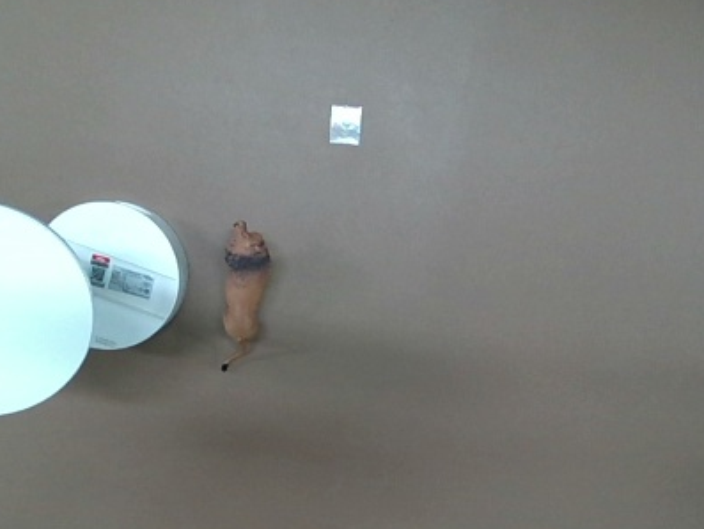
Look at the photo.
Q: Give me the direct distance from point [325, 359] to point [121, 100]. Measure in metres. Return JSON.
A: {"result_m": 0.267}
Q: At what distance from the camera does point [651, 519] appear in metres? Return JSON.
A: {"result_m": 0.606}
Q: Determine the distance from point [460, 300] to point [13, 123]. Measure in metres. Return JSON.
A: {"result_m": 0.392}
Q: Please report the distance between the lens and point [593, 128]. Measure in metres. Return JSON.
A: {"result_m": 0.572}
Q: please estimate depth for point [121, 100]
Measure in metres. Return JSON.
A: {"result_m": 0.551}
